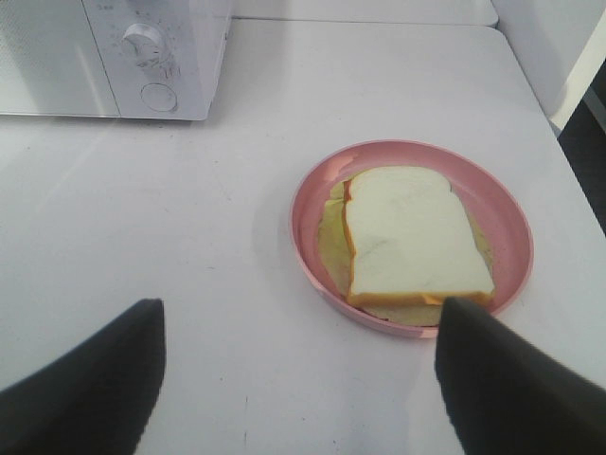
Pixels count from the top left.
(1) Depth-wise, the plate located at (308, 203) or the sandwich located at (412, 242): which comes first?
Solution: sandwich
(2) Depth comparison between the spot at pixel (456, 365) and the spot at pixel (80, 177): which is farther?
Solution: spot at pixel (80, 177)
(3) What's the depth of the spot at pixel (281, 197) in this frame, in cm?
Solution: 47.2
(4) How far apart are the plate located at (308, 203) and the sandwich located at (412, 242) in real space, point to point, in cm?
Solution: 11.3
(5) Say the depth of the spot at pixel (11, 181). (in cm)
Solution: 47.7
(6) Depth comparison between the spot at pixel (416, 419) and the spot at pixel (67, 252): which is farther?
Solution: spot at pixel (67, 252)
(7) Determine the distance from the spot at pixel (80, 177) to the spot at pixel (416, 419). (in cm)
Solution: 38.4
(8) How far is the spot at pixel (11, 181) away from the spot at pixel (281, 197), in cm?
Solution: 26.9
